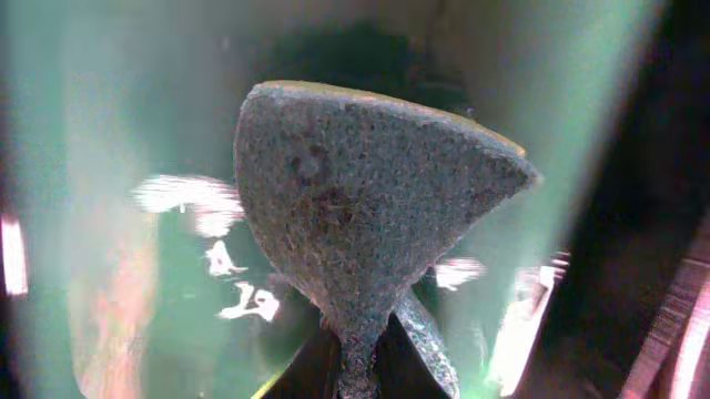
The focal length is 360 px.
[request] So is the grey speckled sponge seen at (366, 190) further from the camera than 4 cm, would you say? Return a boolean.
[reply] True
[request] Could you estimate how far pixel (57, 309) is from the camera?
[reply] Maybe 12.2 cm.
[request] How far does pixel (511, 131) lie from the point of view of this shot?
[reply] Pixel (511, 131) sits about 11.1 cm away.
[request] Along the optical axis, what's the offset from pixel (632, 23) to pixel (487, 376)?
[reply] By about 3.2 cm.
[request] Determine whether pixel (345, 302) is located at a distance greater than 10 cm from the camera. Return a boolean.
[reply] False
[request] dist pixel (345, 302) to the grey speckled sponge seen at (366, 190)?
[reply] I get 2.4 cm.
